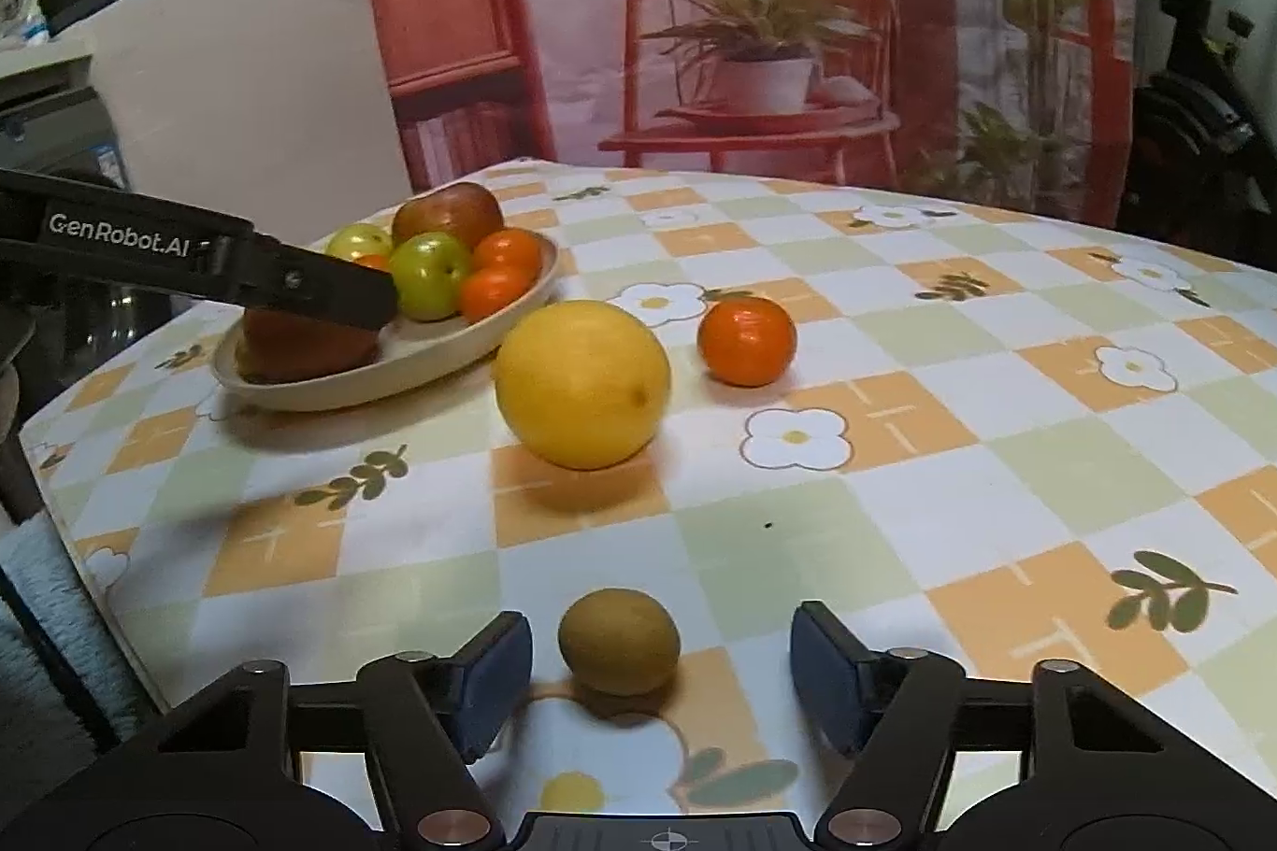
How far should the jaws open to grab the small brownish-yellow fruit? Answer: 0.025 m
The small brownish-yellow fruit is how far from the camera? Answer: 0.136 m
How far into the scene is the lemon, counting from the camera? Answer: 0.208 m
